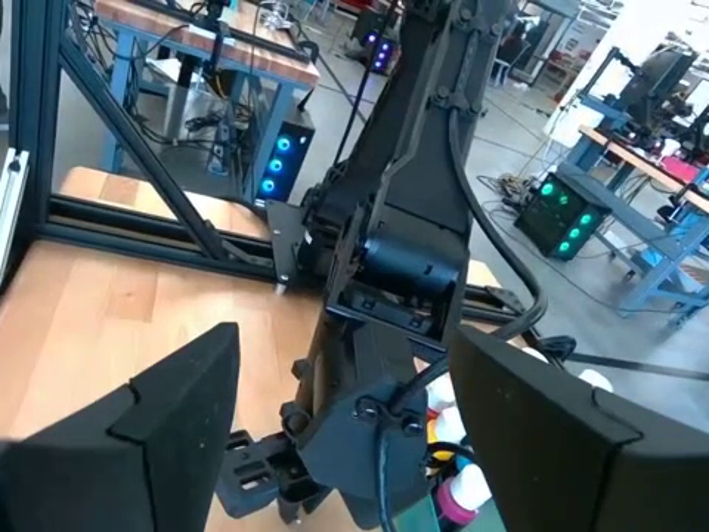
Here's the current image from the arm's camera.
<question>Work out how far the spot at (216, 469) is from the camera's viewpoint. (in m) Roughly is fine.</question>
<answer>0.09 metres</answer>
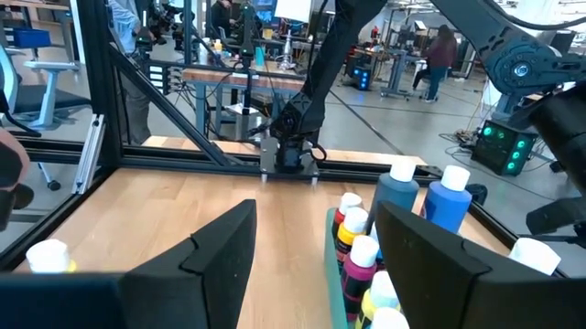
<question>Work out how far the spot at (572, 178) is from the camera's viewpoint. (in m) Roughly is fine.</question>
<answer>0.30 metres</answer>
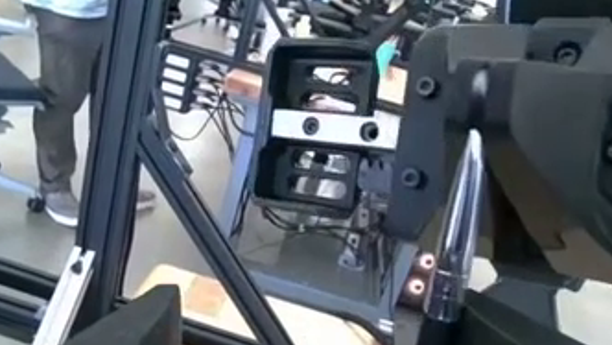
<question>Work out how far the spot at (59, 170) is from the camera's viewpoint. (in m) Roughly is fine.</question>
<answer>2.24 metres</answer>
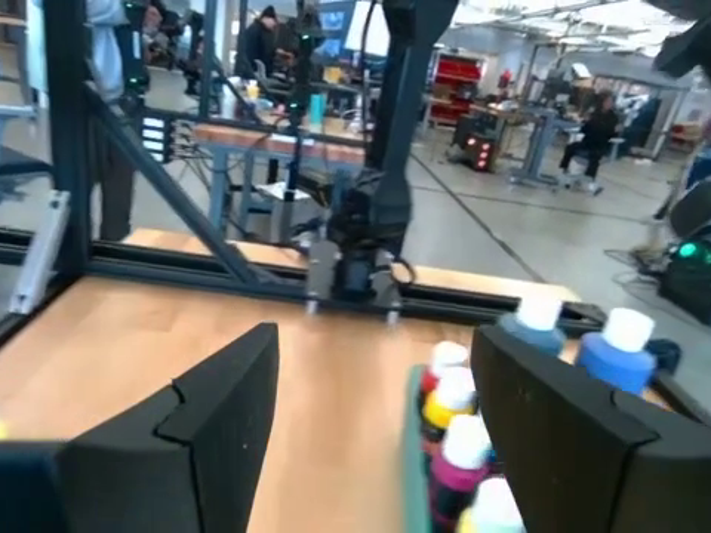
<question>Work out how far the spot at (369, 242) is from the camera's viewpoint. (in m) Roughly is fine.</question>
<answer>0.61 metres</answer>
